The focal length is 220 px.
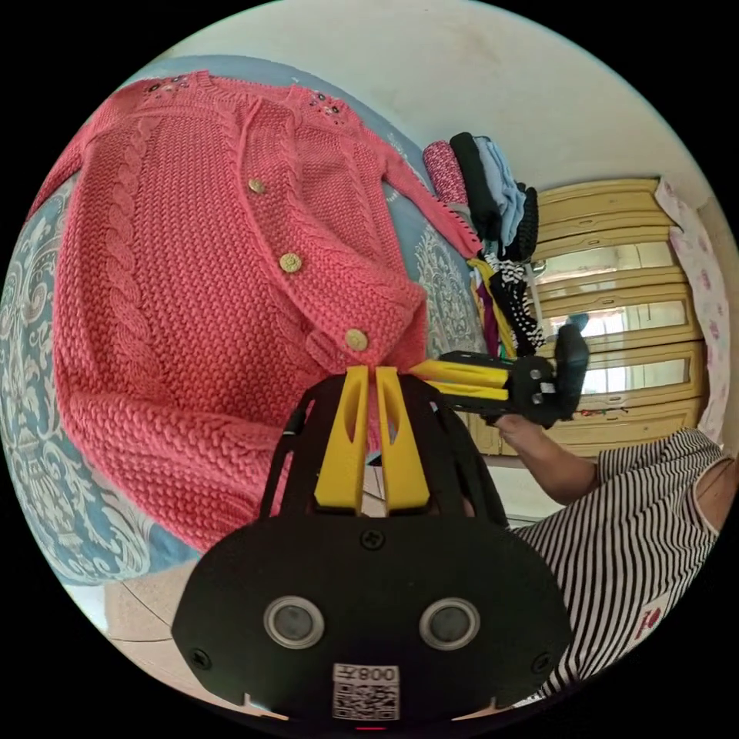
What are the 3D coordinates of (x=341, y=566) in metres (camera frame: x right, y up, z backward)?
(-0.008, -0.047, -0.041)

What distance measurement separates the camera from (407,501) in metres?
0.062

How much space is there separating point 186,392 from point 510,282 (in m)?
0.739

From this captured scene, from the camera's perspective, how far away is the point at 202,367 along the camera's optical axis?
0.122 m

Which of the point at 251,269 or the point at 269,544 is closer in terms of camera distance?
the point at 269,544

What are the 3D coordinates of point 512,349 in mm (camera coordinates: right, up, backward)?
(437, 88, -598)

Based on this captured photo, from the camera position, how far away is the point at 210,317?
0.419 ft

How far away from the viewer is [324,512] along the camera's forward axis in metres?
0.061

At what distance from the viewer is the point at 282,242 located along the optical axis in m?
0.165

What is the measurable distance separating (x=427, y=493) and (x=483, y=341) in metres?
0.685

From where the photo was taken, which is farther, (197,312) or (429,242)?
(429,242)

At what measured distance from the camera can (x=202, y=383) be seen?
0.396ft

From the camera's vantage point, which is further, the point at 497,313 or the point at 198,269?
the point at 497,313

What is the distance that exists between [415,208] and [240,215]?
1.399 feet

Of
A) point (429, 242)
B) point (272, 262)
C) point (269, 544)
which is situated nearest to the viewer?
point (269, 544)

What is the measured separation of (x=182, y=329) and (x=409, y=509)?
6.82 inches

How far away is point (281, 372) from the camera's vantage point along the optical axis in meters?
0.167

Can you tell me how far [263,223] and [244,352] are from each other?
4.84 inches

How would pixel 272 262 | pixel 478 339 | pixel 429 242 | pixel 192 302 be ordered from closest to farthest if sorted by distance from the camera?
pixel 192 302 → pixel 272 262 → pixel 429 242 → pixel 478 339

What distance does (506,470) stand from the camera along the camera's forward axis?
1321mm

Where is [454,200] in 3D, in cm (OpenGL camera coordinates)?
(23.8, 51.9, -48.5)

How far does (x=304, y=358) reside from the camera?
18.2cm

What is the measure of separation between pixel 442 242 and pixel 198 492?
65.8 cm
